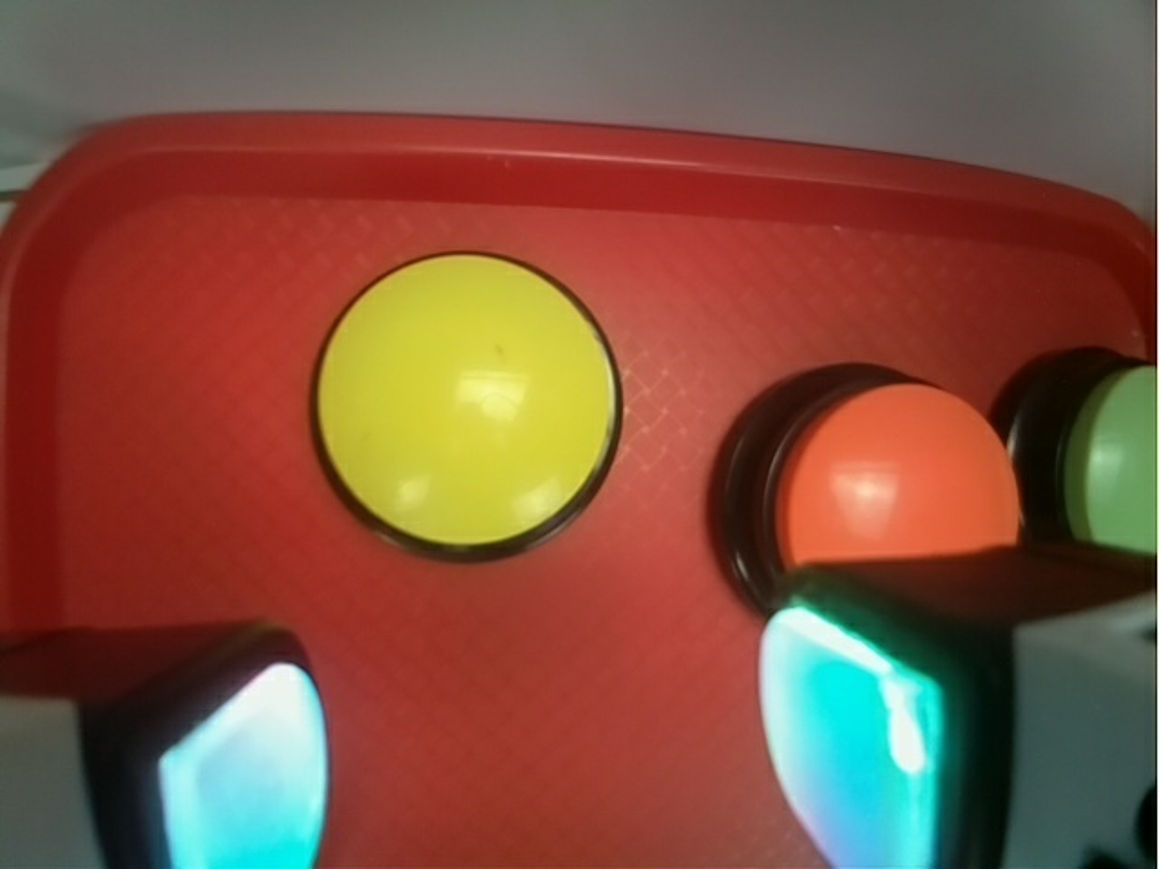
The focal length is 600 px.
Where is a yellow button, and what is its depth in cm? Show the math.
Pixel: (468, 401)
Endpoints: (340, 318), (587, 483)
Size in the image = √((587 - 340)² + (483 - 318)²) = 297 px
Actual size ≈ 7.2 cm
Depth = focal length · actual size / size in the image = 600 · 7.2 / 297 = 14.5 cm
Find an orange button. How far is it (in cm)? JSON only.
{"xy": [900, 478], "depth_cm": 15.5}
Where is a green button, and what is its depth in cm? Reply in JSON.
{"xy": [1109, 457], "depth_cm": 16.7}
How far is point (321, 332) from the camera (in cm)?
17.2
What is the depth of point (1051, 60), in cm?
13.5
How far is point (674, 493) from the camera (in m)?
0.184
